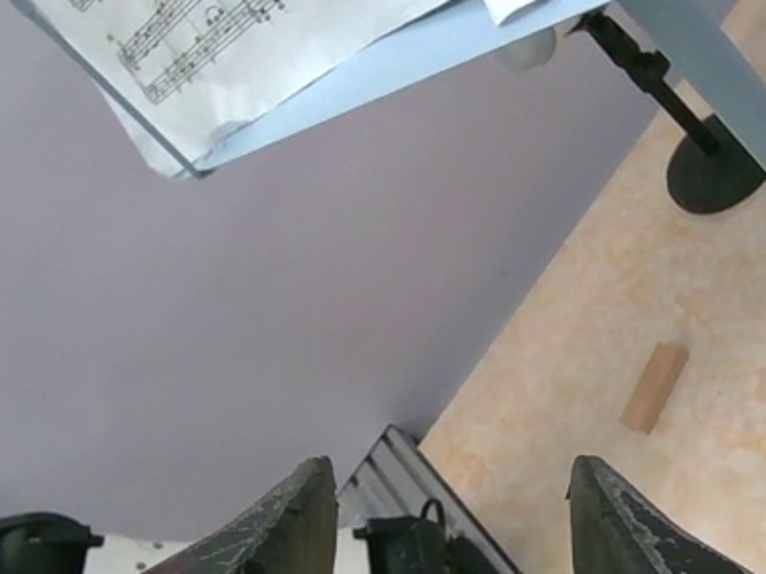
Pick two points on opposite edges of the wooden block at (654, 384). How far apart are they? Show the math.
Real span ~ 8.1 cm
Edge pixels: (633, 429), (675, 342)
Span in the image = sqrt((675 - 633)**2 + (429 - 342)**2) = 97 px
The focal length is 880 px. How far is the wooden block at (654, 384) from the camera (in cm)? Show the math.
Distance = focal length * real span / span in the image = 880 * 8.1 / 97 = 73.5 cm
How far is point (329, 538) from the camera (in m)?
0.137
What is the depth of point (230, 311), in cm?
83.9
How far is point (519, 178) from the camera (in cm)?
92.8
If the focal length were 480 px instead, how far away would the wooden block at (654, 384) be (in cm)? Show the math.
Distance = focal length * real span / span in the image = 480 * 8.1 / 97 = 40.1 cm
